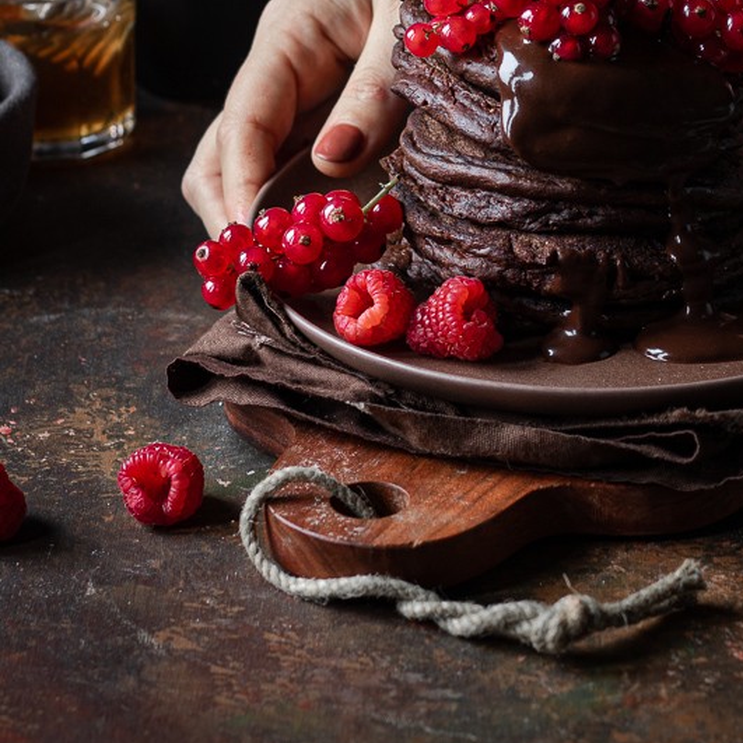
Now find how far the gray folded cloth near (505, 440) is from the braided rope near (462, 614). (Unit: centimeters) 5.6 cm.
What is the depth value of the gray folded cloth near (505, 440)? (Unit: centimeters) 69.9 cm.
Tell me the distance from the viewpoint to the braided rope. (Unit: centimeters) 65.9 cm.
